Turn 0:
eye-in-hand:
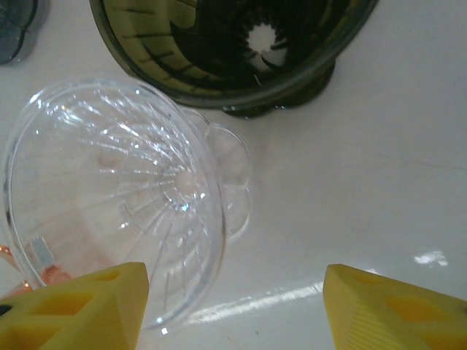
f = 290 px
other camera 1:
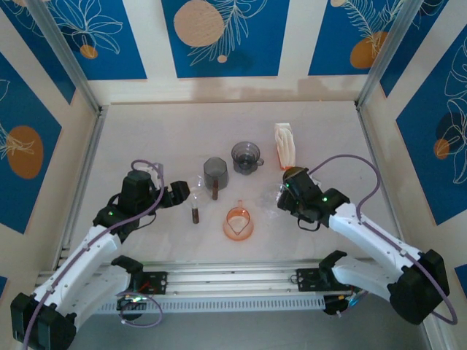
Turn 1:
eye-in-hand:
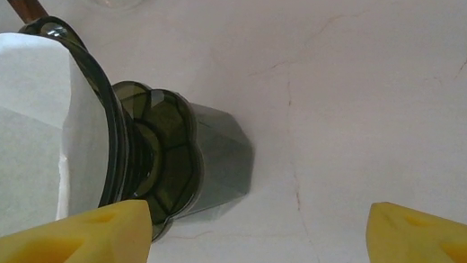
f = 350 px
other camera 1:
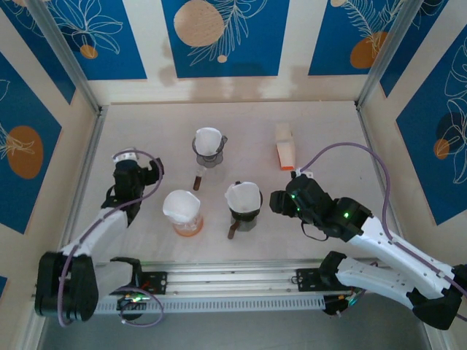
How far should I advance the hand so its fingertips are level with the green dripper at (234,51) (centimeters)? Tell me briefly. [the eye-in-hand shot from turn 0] About 10.4cm.
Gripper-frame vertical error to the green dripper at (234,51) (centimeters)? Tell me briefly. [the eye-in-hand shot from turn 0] Move 6.2cm up.
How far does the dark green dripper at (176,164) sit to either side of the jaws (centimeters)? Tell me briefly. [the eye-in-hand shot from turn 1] Probably 4.6cm left.
